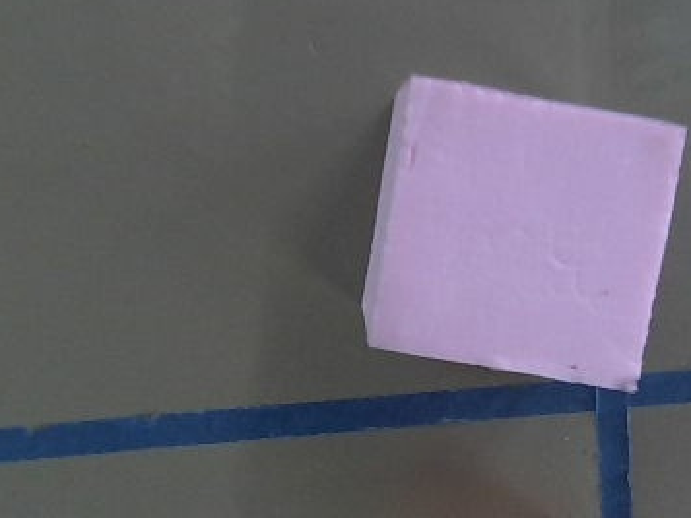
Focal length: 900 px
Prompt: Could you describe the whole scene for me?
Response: A pale pink, square-faced block sits slightly tilted on a plain grey-brown surface. A blue strip runs across the lower part of the view, and another blue strip leads down from it near the block's lower right corner.

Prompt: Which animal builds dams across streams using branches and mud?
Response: The beaver

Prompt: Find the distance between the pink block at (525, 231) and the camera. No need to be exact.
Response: ~194 mm.

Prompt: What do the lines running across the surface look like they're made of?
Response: Adhesive tape

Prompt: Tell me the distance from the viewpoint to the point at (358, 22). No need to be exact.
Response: ~247 mm.

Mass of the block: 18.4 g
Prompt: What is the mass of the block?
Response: The block has a mass of 18.4 g.

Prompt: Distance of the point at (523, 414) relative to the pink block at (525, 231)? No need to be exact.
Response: ~83 mm.

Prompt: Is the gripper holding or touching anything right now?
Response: Nothing that can be seen

